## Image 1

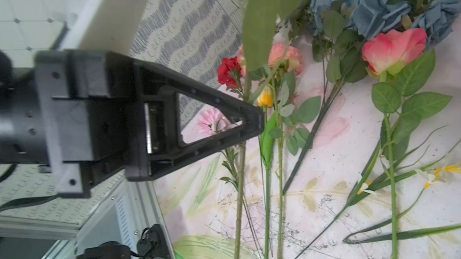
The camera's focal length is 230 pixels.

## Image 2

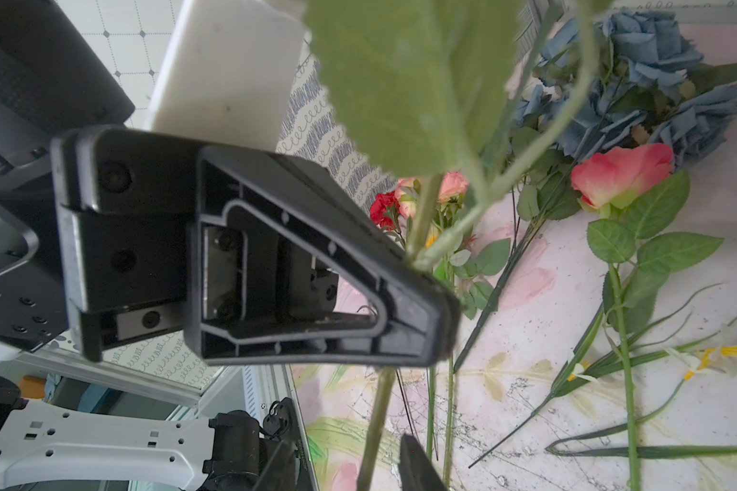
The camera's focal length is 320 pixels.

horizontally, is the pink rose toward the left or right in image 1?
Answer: right
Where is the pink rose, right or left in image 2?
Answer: right
